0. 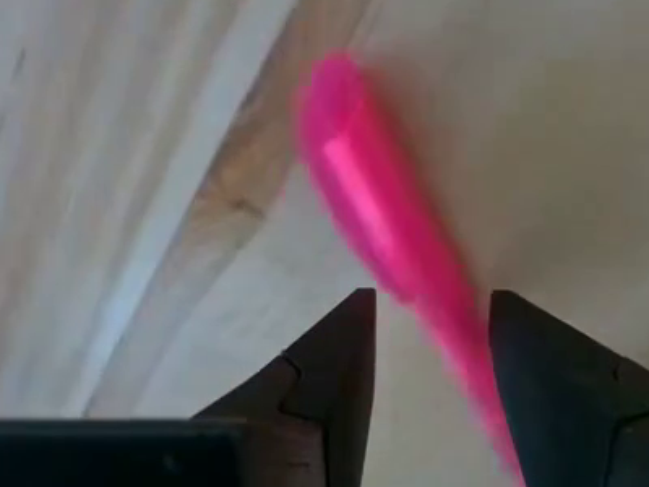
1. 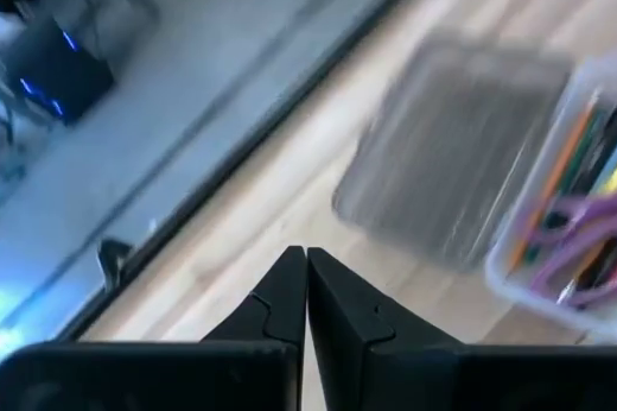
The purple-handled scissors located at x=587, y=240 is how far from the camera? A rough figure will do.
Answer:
Estimated at 0.28 meters.
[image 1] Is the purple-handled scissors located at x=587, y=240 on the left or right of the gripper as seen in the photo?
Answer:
It's right for the purple-handled scissors located at x=587, y=240.
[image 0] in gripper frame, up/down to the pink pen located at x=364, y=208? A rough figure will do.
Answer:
Offset is 0.02 meters up.
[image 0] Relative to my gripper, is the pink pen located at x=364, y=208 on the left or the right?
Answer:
Left, that's it.
